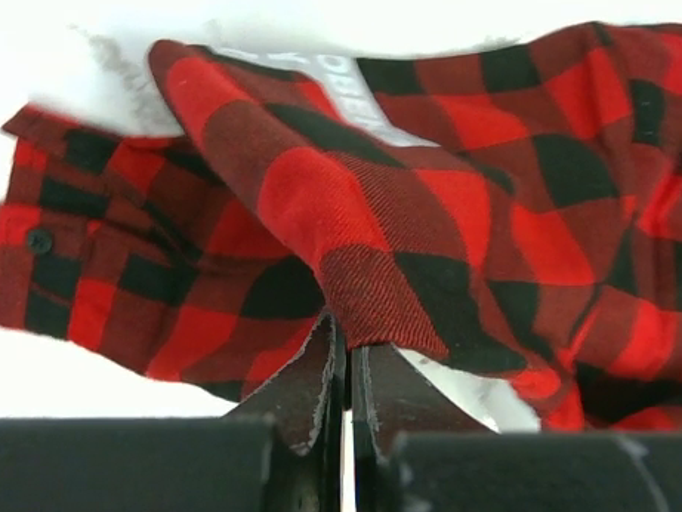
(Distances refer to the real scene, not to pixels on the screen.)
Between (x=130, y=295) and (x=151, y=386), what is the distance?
0.179ft

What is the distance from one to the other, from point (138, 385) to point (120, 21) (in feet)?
0.58

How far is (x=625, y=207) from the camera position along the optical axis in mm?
276

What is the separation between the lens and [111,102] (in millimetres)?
263

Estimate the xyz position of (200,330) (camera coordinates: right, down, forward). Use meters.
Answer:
(-0.066, 0.035, 0.275)

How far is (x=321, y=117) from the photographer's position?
0.21 metres

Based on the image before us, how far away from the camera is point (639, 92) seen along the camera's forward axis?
0.960 feet

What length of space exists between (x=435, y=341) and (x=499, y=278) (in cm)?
9.7

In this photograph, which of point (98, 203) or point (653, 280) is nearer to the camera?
point (98, 203)

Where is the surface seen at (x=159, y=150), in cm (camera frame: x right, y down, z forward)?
(-8.4, -4.9, 27.0)

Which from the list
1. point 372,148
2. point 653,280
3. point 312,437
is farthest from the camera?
point 653,280

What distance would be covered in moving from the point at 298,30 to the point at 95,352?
18.2 cm

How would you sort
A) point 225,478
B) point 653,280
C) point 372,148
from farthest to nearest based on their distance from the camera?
point 653,280 → point 372,148 → point 225,478

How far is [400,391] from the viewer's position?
0.09 m

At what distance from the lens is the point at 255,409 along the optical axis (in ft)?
0.27

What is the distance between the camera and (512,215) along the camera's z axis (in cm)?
24.5

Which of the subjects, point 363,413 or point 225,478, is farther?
point 363,413

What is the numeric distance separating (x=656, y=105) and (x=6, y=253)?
329mm

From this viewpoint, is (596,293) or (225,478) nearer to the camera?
(225,478)

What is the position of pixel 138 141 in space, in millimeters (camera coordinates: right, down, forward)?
(-93, -53, 266)

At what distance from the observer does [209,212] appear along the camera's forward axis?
0.907ft

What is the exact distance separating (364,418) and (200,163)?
0.22 m

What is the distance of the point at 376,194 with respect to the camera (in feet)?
0.57
